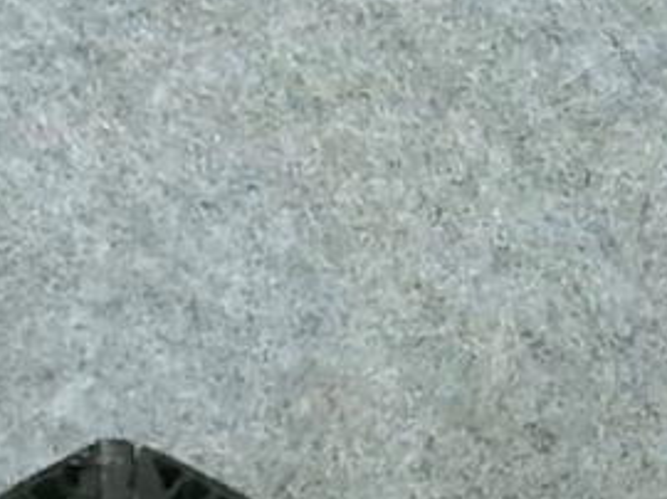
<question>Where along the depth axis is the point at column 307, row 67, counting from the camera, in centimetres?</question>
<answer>I'd estimate 20.1 cm.</answer>
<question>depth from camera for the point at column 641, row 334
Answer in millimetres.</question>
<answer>Roughly 212 mm from the viewpoint.</answer>
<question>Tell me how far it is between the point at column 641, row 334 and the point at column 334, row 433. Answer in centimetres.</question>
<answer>My estimate is 6.2 cm.</answer>
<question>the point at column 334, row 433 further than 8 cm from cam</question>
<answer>yes</answer>
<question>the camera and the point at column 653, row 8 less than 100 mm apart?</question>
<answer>no</answer>
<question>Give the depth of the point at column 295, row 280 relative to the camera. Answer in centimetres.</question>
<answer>It's 19.0 cm away.</answer>
